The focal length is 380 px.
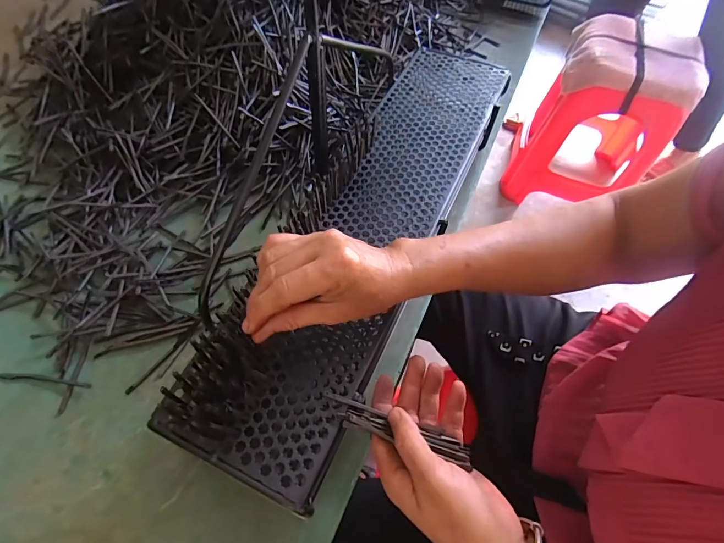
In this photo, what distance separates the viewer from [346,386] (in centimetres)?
31.2

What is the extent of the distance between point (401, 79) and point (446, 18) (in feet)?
1.184

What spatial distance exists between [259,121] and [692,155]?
154.7 cm

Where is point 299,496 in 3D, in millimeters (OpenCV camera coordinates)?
(-45, 162, 272)

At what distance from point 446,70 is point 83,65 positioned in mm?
543

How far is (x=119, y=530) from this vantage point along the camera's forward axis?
0.321 meters

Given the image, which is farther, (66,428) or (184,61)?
(184,61)

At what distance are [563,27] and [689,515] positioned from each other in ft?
7.500

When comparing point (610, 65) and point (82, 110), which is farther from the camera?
point (610, 65)

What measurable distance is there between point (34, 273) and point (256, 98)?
0.353m

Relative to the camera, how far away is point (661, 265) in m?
0.318

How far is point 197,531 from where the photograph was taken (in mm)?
325

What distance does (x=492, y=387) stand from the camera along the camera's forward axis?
44.8 centimetres

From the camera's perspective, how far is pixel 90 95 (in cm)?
58.0

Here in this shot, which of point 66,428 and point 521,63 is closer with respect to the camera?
point 66,428

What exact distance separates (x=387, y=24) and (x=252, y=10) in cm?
24.6

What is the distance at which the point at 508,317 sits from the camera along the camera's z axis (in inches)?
19.36

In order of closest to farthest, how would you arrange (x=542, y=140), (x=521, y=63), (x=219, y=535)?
(x=219, y=535)
(x=521, y=63)
(x=542, y=140)

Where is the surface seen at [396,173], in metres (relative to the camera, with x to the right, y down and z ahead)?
(0.041, -0.114, 0.440)

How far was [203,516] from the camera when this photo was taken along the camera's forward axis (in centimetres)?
33.0

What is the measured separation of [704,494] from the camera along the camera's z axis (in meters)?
0.200

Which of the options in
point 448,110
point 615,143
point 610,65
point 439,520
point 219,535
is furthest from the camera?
point 615,143

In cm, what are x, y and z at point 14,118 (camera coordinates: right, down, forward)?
(-53.1, -23.4, 57.7)
